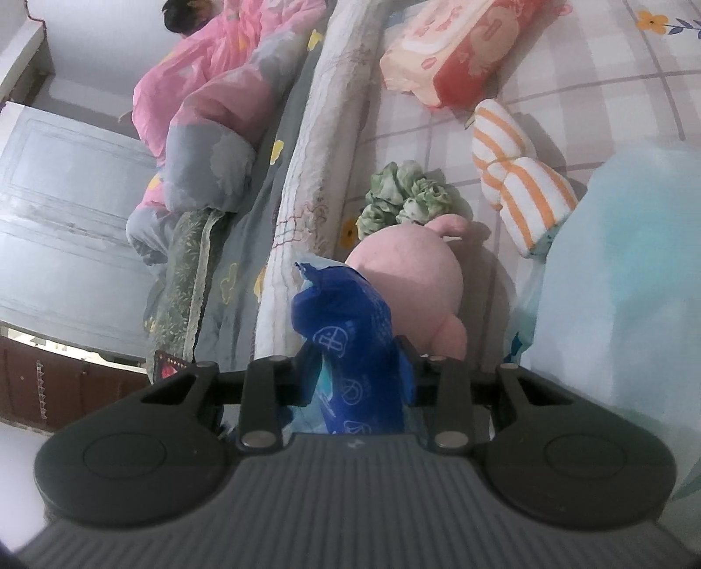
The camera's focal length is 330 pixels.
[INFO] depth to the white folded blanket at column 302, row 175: 0.33 meters
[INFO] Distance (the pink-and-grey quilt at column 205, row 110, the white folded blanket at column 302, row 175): 0.33 meters
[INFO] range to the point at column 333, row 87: 0.36 meters
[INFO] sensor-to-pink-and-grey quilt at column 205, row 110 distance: 0.49 meters
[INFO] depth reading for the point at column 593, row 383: 0.08 meters
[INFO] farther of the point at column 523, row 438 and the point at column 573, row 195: the point at column 573, row 195
